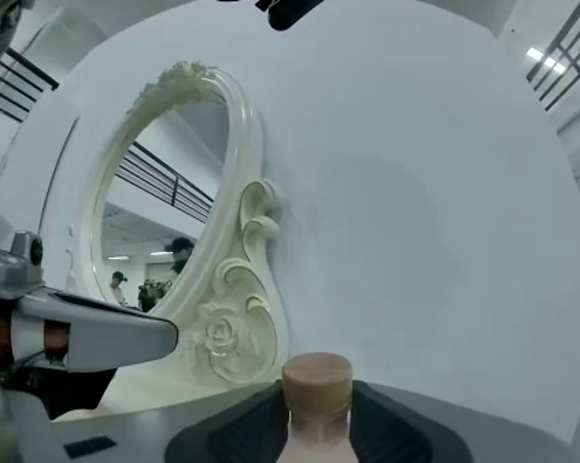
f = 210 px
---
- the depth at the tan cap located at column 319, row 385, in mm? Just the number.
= 68
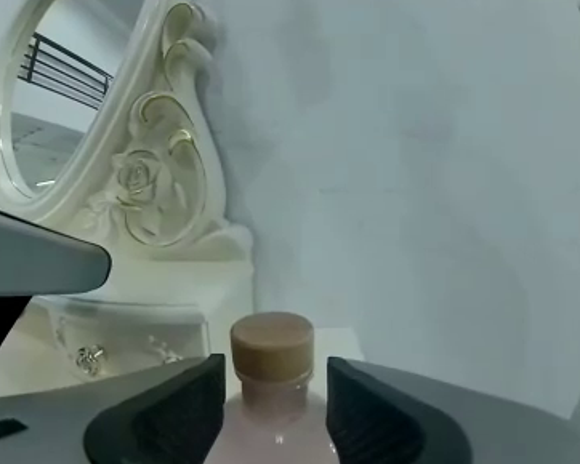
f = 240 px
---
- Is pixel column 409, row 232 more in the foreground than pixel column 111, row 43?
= Yes
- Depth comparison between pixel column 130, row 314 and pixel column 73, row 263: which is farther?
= pixel column 130, row 314
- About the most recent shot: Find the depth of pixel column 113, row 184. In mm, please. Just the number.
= 257
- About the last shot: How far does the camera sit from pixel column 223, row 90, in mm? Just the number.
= 274
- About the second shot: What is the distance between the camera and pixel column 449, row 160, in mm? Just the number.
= 258
